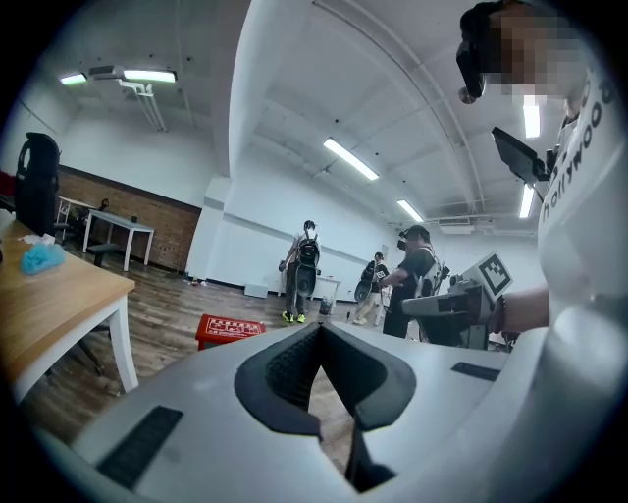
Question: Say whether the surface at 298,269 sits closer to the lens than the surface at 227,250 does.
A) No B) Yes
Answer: B)

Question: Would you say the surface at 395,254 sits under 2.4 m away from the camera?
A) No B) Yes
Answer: A)

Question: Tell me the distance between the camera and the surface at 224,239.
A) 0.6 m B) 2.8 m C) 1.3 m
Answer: B)

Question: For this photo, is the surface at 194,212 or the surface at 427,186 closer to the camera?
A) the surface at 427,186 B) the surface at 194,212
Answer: B)

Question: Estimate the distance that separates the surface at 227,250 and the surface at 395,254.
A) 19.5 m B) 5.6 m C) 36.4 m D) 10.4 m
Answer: B)

